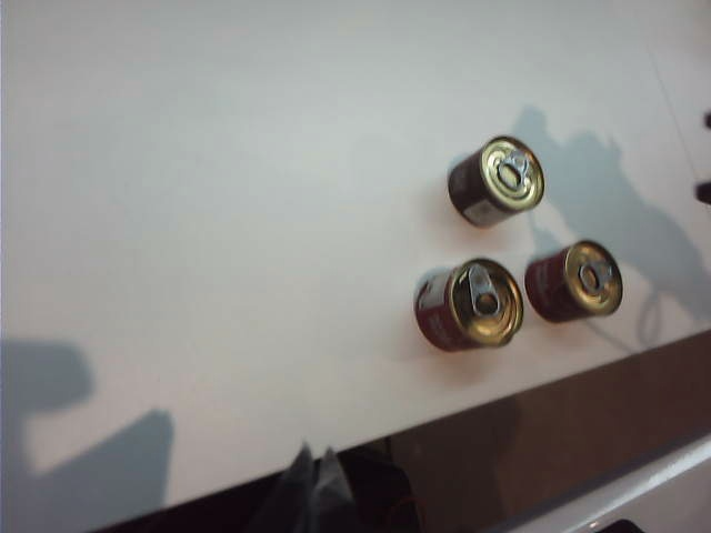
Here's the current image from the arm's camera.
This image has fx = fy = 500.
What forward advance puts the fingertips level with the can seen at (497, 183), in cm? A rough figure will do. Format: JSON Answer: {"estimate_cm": 24}
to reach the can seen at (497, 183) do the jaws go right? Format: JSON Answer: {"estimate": true}
